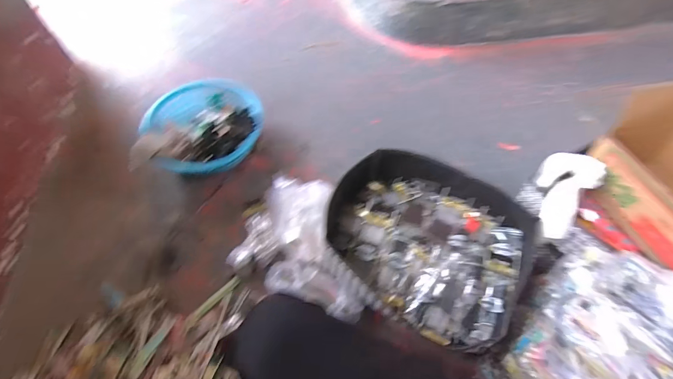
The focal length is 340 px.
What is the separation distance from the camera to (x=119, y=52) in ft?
4.428

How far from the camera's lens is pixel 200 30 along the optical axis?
143.0cm

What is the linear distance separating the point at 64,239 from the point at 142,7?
1.084m

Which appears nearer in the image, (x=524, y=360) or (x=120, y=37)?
(x=524, y=360)

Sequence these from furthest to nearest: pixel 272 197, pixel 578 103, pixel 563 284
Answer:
pixel 578 103
pixel 272 197
pixel 563 284

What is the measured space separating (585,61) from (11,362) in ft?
6.225

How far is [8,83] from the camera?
37.23 inches

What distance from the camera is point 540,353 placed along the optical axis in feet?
1.960

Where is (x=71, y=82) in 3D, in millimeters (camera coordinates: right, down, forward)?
(-910, -367, 1175)

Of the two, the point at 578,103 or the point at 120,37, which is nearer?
the point at 578,103

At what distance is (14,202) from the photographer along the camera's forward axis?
84.8 centimetres

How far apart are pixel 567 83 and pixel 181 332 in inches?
55.21

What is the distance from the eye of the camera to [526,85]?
4.115 feet

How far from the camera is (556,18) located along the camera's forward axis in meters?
1.228

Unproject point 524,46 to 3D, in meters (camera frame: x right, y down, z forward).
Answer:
(0.707, -0.535, 1.283)

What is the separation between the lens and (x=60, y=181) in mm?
941

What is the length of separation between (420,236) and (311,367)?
1.546ft

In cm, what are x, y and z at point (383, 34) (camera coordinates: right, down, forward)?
(18.3, -60.3, 132.9)

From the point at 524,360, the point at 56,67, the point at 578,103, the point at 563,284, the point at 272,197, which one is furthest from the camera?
the point at 56,67

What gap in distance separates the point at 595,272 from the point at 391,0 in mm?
1100

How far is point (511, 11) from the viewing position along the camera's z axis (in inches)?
48.44

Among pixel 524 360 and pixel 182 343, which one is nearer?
pixel 524 360

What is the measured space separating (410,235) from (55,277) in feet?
2.821
